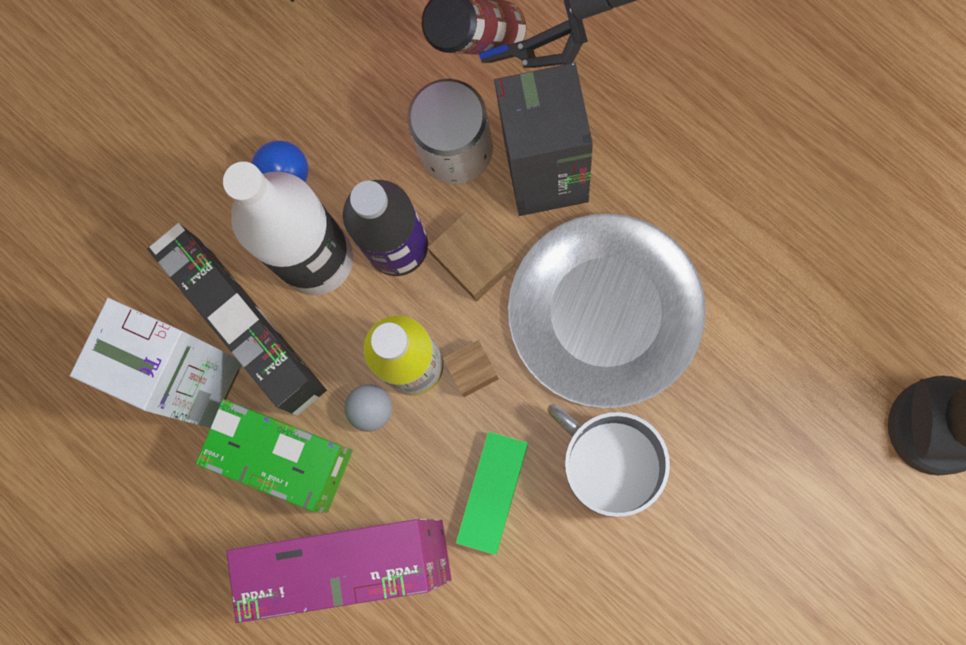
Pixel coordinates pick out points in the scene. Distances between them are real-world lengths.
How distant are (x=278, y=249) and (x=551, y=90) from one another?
26.6 centimetres

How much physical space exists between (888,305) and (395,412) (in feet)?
1.598

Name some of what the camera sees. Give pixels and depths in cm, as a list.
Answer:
- bottle (287, 229): 110.6 cm

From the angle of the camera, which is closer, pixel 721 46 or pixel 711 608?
pixel 711 608

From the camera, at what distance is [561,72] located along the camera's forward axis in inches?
44.01

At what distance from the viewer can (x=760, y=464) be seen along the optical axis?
4.147ft

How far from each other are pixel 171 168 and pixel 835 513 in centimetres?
73.5

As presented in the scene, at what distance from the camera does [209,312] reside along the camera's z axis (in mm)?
1221

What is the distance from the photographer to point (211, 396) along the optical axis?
1.255m

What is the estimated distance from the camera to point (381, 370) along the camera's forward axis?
3.812 ft

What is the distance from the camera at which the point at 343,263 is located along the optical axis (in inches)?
50.29

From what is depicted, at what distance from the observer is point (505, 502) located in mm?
1250

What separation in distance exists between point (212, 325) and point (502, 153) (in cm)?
33.4

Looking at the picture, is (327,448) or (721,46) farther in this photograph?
(721,46)

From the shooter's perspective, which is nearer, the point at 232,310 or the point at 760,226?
the point at 232,310

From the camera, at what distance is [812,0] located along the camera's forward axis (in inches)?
52.32

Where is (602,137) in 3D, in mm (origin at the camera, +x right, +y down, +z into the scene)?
(119, -183, 1321)

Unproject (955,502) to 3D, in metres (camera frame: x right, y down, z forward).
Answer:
(0.444, 0.169, 1.248)
